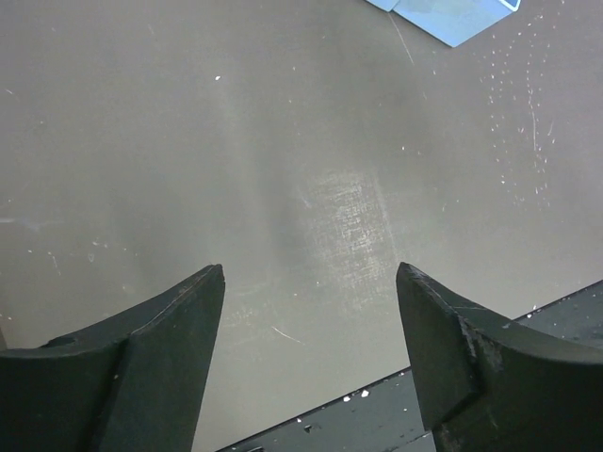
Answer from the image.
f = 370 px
how far is the light-blue plastic bin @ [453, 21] away from the gripper tips
(Unit: centimetres)

27.8 centimetres.

